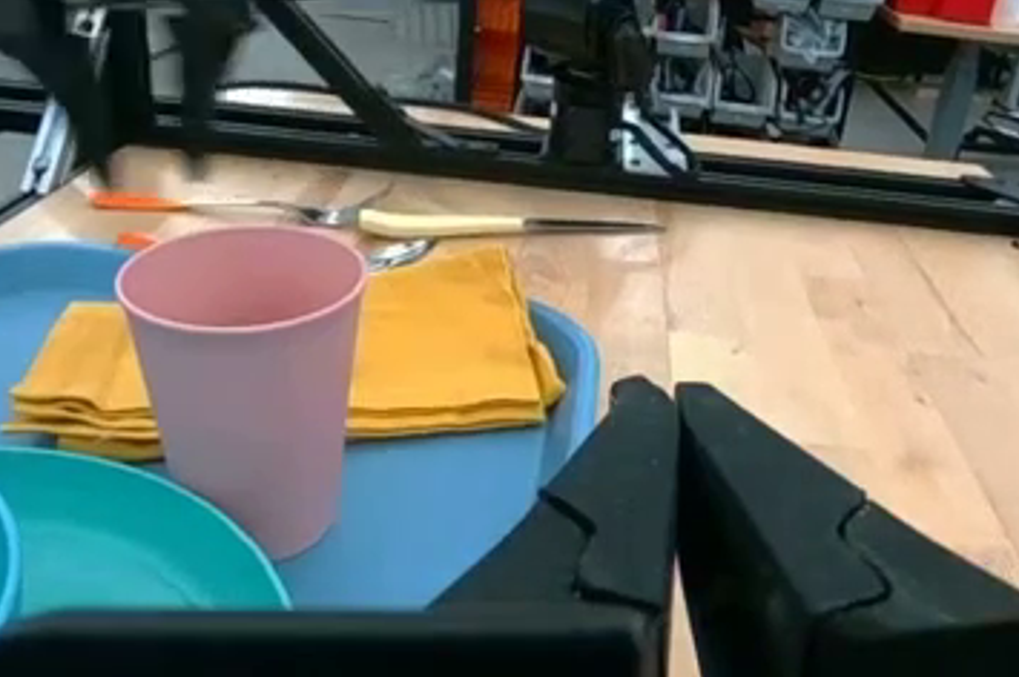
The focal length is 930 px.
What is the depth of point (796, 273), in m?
0.635
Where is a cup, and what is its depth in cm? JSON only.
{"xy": [242, 294], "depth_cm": 36.5}
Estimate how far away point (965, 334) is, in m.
0.577
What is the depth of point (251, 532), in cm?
34.6
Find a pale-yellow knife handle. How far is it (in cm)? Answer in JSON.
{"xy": [388, 225], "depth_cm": 62.9}
